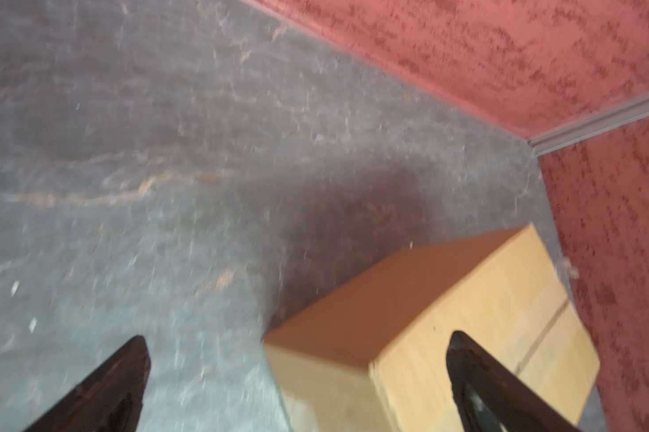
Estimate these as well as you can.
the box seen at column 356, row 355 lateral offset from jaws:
4 cm to the right
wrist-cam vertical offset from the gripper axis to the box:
8 cm down
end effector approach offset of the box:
5 cm
